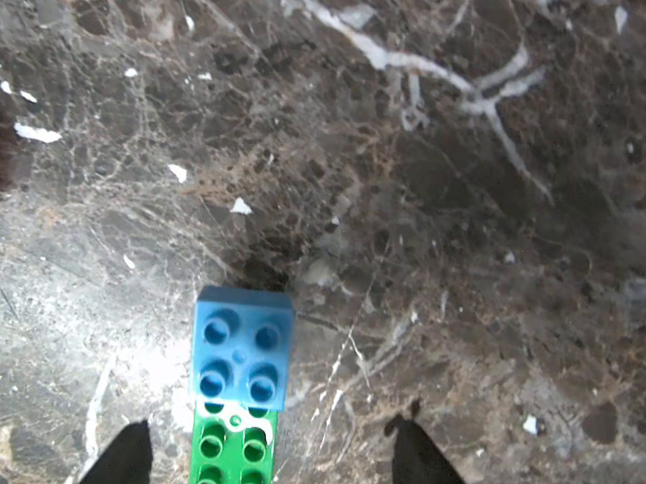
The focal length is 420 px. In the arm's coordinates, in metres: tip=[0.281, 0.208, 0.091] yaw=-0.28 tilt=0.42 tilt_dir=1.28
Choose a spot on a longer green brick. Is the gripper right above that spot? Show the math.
Longer green brick: at (233, 461)
Spot straight below the gripper: (267, 367)
Error right in the image: about -0.012 m
Error up in the image: about -0.041 m
Image right, in the arm's axes = (cos(yaw), sin(yaw)) = (cos(-0.28), sin(-0.28)) = (0.961, -0.276)
Image up, in the arm's axes = (-sin(yaw), cos(yaw)) = (0.276, 0.961)
Move = error right * image right + error up * image up = -0.012 * (0.961, -0.276) + (-0.041) * (0.276, 0.961) = (-0.023, -0.036) m
New position = tip + move = (0.281, 0.208) + (-0.023, -0.036) = (0.258, 0.172) m
Length of the move = sqrt((-0.023)^2 + (-0.036)^2) = 0.043 m
Lined up (within 0.02 m)? 0.043 >= 0.02, so no
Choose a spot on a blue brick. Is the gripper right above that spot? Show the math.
Blue brick: at (243, 347)
Spot straight below the gripper: (267, 367)
Error right in the image: about -0.008 m
Error up in the image: about 0.005 m
Image right, in the arm's axes = (cos(yaw), sin(yaw)) = (cos(-0.28), sin(-0.28)) = (0.961, -0.276)
Image up, in the arm's axes = (-sin(yaw), cos(yaw)) = (0.276, 0.961)
Move = error right * image right + error up * image up = -0.008 * (0.961, -0.276) + 0.005 * (0.276, 0.961) = (-0.006, 0.007) m
New position = tip + move = (0.281, 0.208) + (-0.006, 0.007) = (0.275, 0.215) m
Length of the move = sqrt((-0.006)^2 + 0.007^2) = 0.009 m
Lined up (within 0.02 m)? 0.009 < 0.02, so yes
